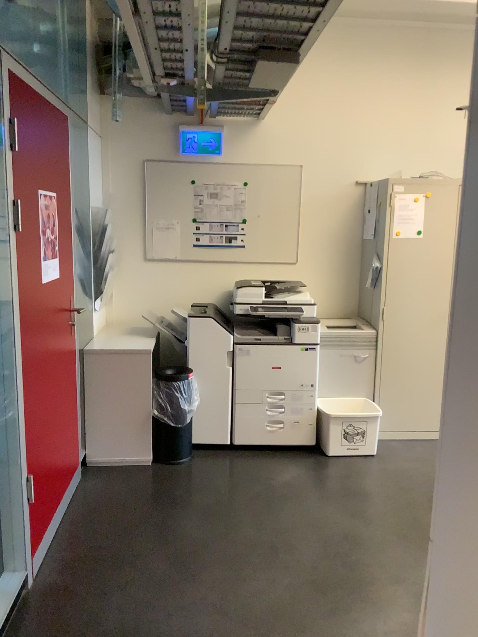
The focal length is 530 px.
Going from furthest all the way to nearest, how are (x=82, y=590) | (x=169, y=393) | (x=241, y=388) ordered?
(x=241, y=388)
(x=169, y=393)
(x=82, y=590)

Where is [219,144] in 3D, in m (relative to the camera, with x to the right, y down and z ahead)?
(-0.14, -1.26, 3.97)

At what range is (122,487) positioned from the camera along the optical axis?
10.2ft

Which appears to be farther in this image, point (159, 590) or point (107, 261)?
point (107, 261)

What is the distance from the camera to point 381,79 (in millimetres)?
3998

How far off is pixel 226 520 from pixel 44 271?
5.14 feet

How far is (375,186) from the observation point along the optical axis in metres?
4.09

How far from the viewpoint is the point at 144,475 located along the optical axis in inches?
129

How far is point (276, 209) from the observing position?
13.4ft

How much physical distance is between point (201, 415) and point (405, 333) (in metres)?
1.57

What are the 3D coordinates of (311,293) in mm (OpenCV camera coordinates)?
(584, -143, 4219)

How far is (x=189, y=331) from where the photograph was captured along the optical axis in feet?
12.0

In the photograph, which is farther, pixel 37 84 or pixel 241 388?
pixel 241 388

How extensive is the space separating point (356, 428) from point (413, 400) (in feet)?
1.95

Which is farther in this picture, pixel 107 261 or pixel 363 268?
pixel 363 268

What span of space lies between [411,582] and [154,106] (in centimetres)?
344

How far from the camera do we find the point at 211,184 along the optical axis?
158 inches

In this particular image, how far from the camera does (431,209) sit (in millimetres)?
3699

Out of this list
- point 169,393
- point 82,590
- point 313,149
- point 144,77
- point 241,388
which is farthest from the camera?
point 313,149

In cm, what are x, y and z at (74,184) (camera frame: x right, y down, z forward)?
(-94, -73, 303)

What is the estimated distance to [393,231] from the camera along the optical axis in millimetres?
3654

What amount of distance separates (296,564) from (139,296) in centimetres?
237

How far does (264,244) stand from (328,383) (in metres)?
1.18
